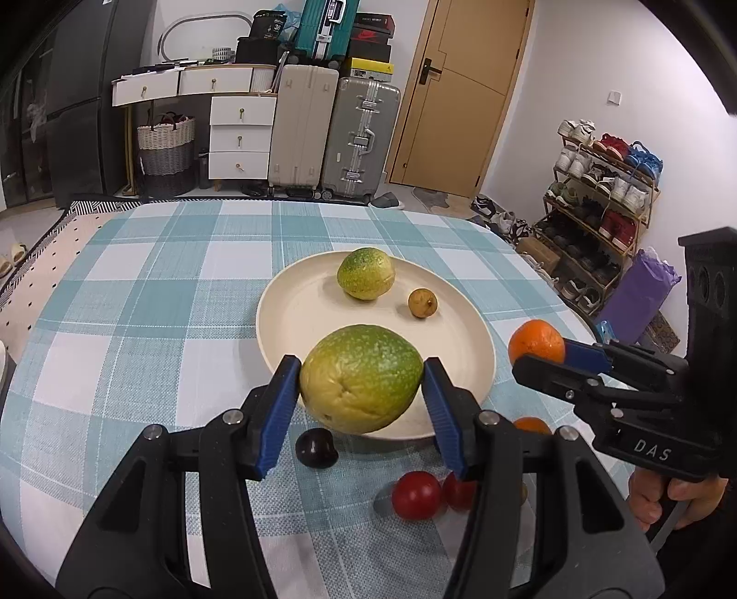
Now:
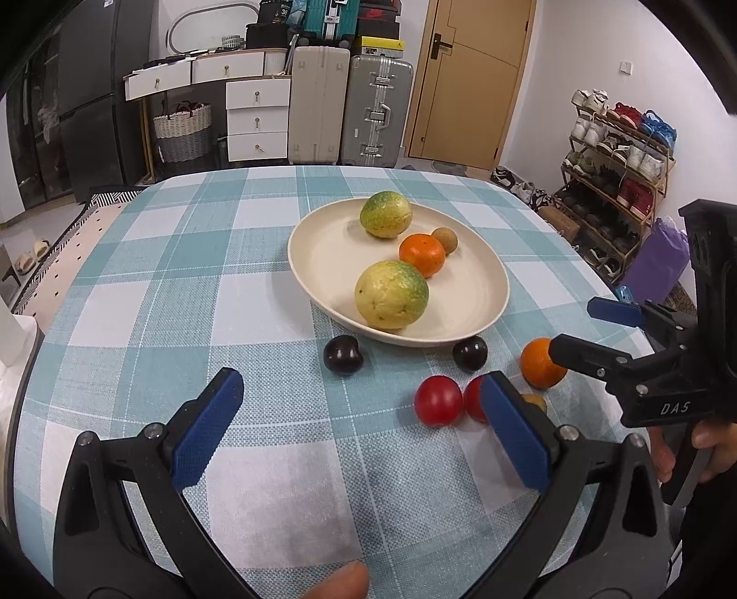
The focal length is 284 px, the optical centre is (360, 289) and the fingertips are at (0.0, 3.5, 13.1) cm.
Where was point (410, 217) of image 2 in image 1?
[392, 278]
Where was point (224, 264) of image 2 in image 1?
[189, 324]
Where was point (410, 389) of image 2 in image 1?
[387, 481]
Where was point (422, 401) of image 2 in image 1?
[400, 497]
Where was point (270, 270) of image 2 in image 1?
[237, 337]
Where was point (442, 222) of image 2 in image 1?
[424, 278]
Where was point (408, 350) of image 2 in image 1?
[386, 442]
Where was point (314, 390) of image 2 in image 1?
[287, 482]
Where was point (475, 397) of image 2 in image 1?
[455, 488]
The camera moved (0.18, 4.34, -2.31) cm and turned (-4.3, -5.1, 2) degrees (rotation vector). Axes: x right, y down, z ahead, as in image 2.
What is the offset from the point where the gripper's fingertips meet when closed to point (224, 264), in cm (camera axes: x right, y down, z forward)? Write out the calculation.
In image 1: (189, 324)
Lens distortion: too large to triangulate
Depth ≈ 25.0 cm
Right of the camera ≈ -13.1 cm
Down from the camera ≈ -2.4 cm
Offset = (right, down, depth) - fingertips = (-13.1, -2.4, 25.0) - (0.0, 3.5, 13.1) = (-13.1, -5.9, 11.9) cm
Between the fingers? no
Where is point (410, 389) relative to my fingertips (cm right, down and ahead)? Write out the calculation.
In image 1: (387, 481)
Lens distortion: too large to triangulate
Depth ≈ 18.8 cm
Right of the camera ≈ 3.5 cm
Down from the camera ≈ 7.0 cm
Offset = (right, down, depth) - fingertips = (3.5, 7.0, 18.8) - (0.0, 3.5, 13.1) = (3.5, 3.5, 5.7) cm
Between the fingers? no
